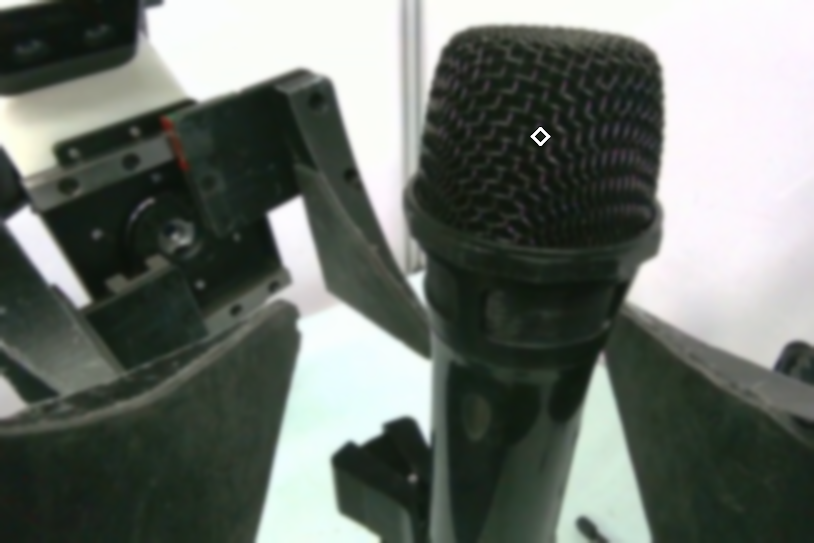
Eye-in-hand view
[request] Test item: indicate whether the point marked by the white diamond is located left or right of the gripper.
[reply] right
